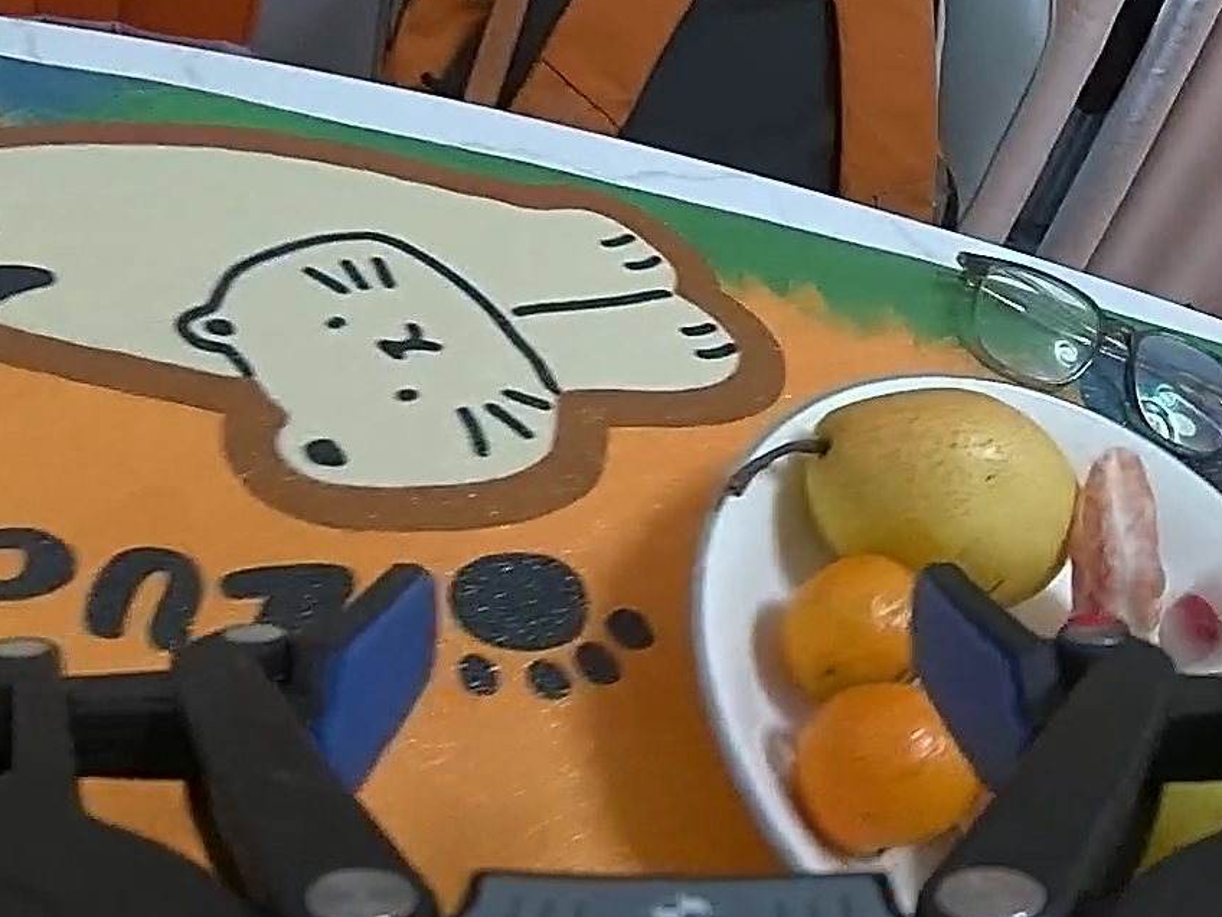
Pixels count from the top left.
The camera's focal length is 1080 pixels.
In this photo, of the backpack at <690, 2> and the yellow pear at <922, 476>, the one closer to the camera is the yellow pear.
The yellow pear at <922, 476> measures five centimetres across.
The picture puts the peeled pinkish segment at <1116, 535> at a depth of twenty-six centimetres.
